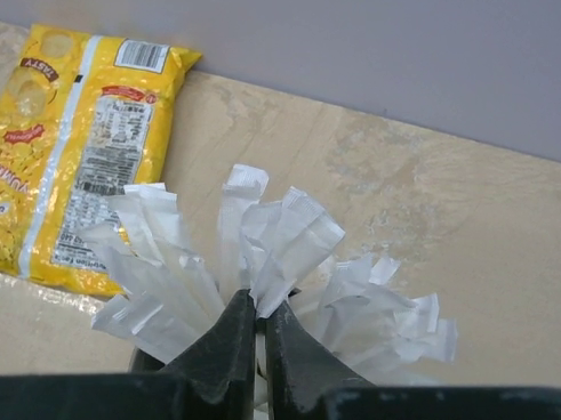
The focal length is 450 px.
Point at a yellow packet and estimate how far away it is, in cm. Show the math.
Location: (79, 128)
Edges: (26, 277), (111, 38)
Span in pixels = √((111 - 26)² + (277 - 38)²) = 254 px
Real span ≈ 22.2 cm
Distance from the camera = focal length · real span / span in pixels = 450 · 22.2 / 254 = 39.3 cm
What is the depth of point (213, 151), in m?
0.411
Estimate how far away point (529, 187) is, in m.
0.400
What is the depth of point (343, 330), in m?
0.167
